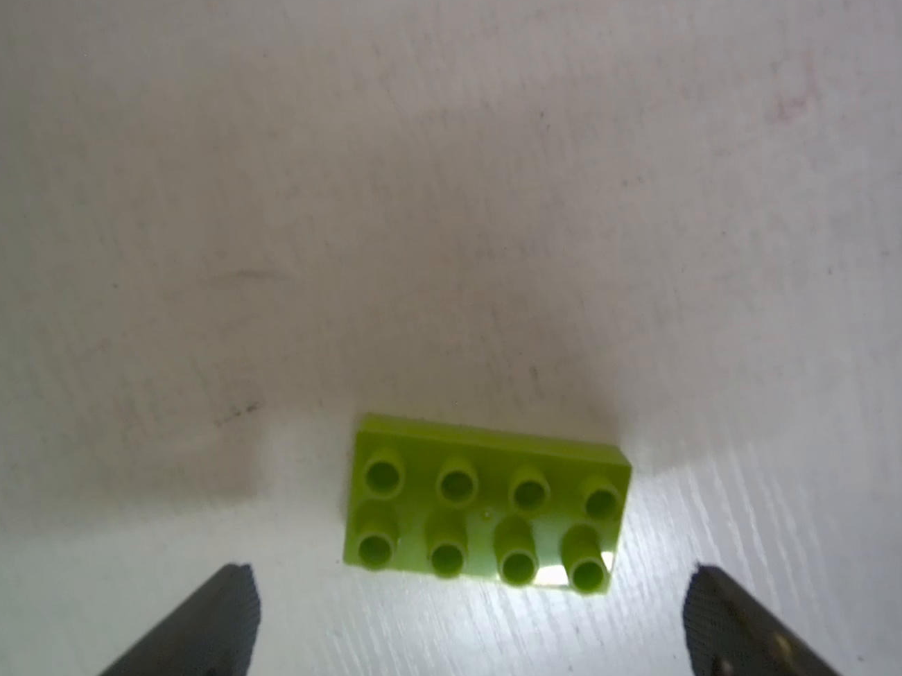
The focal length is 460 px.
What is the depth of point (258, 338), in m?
0.107
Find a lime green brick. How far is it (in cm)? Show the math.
Position in the image: (466, 503)
Edges: (351, 489), (620, 524)
Size in pixels = sqrt((620 - 351)**2 + (524 - 489)**2) = 271 px
Actual size ~ 6.1 cm
Depth = focal length * actual size / size in pixels = 460 * 6.1 / 271 = 10.4 cm
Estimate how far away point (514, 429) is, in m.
0.113
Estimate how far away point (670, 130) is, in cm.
10.2
